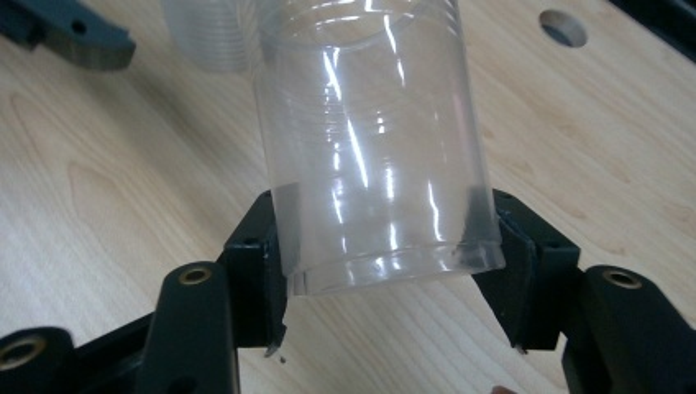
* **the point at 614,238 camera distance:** 24.4 centimetres
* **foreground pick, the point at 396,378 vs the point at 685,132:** the point at 396,378
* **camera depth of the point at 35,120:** 20.2 centimetres
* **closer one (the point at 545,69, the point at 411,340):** the point at 411,340
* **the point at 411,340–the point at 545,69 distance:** 25.8 centimetres
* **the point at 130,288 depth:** 17.6 centimetres
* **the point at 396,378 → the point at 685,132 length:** 32.8 centimetres
